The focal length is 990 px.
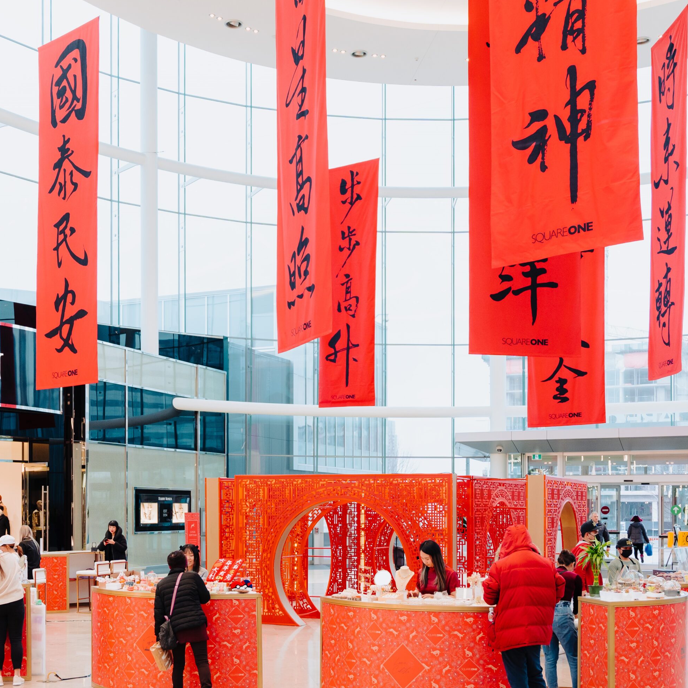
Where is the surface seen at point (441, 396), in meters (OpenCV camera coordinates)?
(2.57, 1.36, 26.10)

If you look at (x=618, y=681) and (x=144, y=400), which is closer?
(x=618, y=681)

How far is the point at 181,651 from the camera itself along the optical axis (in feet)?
25.7

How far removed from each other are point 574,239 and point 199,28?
13.0 metres

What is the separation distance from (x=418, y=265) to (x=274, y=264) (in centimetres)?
388

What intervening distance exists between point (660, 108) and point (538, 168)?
4975 millimetres

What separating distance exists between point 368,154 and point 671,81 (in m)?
16.9

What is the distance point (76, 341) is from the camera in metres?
8.79

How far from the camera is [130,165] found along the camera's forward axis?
2375cm

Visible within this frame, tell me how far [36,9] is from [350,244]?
504 inches

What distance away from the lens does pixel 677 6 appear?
16.0 metres

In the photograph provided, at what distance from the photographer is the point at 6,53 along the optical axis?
20.9m

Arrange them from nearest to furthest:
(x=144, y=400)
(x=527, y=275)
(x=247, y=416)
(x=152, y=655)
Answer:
(x=527, y=275)
(x=152, y=655)
(x=144, y=400)
(x=247, y=416)

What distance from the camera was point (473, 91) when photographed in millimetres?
6935

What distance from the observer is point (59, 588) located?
1520cm

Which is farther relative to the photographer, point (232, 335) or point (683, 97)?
point (232, 335)

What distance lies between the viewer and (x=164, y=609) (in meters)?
7.85

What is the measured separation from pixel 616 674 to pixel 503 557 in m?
1.39

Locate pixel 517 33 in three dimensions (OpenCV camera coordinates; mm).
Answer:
(1047, -1869, 5945)

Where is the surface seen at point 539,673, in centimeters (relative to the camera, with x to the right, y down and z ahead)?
(137, 230, 700)

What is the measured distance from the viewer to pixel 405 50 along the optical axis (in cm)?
1781

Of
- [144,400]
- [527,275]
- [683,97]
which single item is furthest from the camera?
[144,400]

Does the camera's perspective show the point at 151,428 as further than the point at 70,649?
Yes
